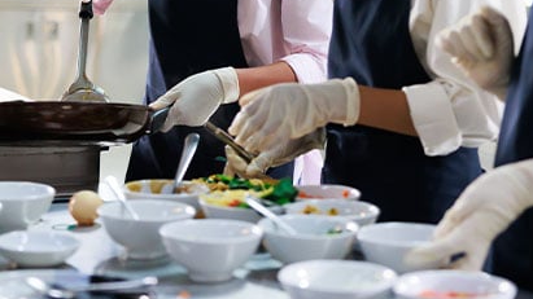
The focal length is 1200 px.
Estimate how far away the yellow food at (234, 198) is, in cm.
202.9
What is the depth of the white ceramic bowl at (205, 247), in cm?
171.6
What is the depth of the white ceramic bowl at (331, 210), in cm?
196.4
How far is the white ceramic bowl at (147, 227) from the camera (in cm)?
183.1
